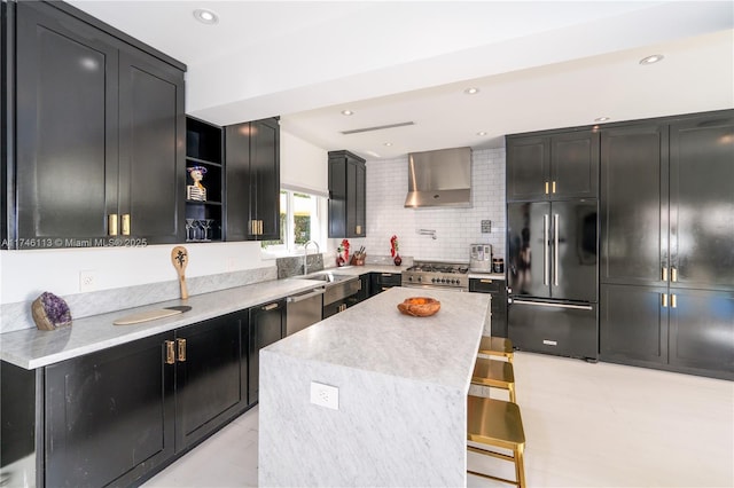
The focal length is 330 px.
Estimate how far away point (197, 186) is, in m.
2.67
